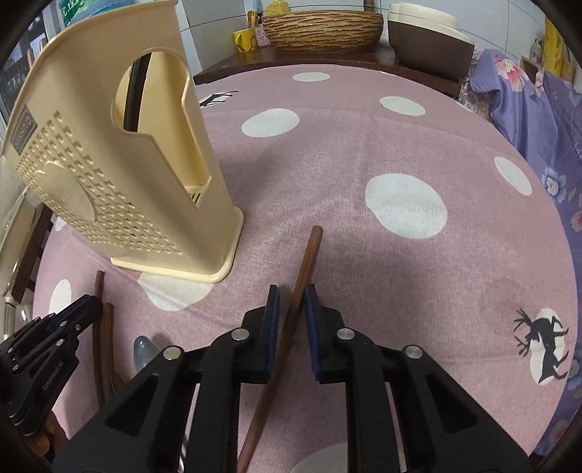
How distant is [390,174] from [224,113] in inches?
9.97

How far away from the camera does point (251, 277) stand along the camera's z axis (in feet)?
0.463

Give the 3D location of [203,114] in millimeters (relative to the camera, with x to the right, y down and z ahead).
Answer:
(-142, -196, 305)

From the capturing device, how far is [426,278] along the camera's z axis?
0.407 ft

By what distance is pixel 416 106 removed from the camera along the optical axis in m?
0.254

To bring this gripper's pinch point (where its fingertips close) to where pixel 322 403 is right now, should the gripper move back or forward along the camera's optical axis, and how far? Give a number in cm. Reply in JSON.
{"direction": "back", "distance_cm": 3.5}

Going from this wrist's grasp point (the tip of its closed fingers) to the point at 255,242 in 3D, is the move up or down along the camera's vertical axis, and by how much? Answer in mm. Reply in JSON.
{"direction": "up", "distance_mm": 32}

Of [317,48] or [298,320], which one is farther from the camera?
[317,48]

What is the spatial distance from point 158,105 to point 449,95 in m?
0.632

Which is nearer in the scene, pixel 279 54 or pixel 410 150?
pixel 410 150

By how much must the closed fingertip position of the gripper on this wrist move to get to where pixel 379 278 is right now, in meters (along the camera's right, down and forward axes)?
(0.054, -0.009, 0.001)

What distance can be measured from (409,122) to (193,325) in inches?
12.11

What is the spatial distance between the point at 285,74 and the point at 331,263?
42.0cm

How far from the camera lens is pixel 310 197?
0.172 meters

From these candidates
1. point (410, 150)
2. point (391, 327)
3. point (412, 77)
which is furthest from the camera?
point (412, 77)

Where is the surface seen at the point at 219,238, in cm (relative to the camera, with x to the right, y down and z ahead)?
(-4.5, 0.2, 13.5)

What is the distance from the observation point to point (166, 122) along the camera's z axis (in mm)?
104

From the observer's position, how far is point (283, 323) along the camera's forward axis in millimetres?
122

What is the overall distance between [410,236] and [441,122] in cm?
21.2

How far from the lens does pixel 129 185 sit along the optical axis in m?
0.067

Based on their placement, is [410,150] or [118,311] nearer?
[118,311]

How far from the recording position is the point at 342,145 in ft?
0.677

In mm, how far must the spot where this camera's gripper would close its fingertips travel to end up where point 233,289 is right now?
39

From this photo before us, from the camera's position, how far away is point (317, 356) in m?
0.069

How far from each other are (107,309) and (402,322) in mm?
221

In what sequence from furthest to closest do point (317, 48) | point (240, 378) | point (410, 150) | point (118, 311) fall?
point (317, 48) > point (410, 150) > point (118, 311) > point (240, 378)

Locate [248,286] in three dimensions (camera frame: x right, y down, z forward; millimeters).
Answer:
(-27, 33, 138)
